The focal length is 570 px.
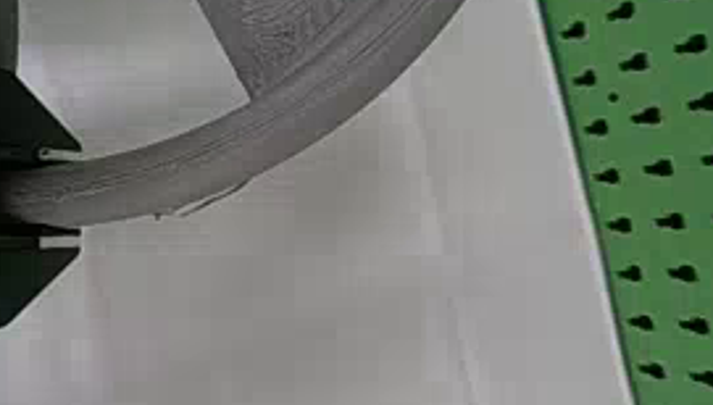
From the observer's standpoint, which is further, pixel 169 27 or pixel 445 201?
pixel 445 201

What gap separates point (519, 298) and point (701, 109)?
235 mm

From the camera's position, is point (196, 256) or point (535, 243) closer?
point (196, 256)

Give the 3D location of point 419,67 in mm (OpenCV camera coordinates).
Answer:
(55, -122, 517)

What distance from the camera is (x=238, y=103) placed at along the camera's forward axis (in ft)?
1.326

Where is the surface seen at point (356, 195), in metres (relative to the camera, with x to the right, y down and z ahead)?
(-0.001, -0.005, 0.457)

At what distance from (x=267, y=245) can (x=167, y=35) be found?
0.534 feet

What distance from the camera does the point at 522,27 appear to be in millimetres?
613

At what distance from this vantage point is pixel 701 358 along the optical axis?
57.6cm

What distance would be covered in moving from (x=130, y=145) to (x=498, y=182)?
34.8cm

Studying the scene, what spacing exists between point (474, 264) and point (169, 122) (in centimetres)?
30.0

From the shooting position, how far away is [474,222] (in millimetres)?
534

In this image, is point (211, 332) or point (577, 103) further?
point (577, 103)

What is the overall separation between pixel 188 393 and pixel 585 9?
1.716ft

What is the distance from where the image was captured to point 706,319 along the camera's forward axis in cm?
56.4

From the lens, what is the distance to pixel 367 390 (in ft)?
1.466

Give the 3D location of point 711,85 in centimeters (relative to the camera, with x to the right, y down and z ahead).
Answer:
(30.9, -10.3, 52.0)

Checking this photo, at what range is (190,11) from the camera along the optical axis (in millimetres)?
390

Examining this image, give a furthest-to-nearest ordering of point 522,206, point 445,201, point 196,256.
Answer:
point 522,206 > point 445,201 > point 196,256

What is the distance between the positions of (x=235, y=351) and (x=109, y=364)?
0.084m

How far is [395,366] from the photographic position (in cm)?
46.5

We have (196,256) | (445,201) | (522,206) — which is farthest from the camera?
(522,206)

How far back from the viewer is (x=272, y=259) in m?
0.410
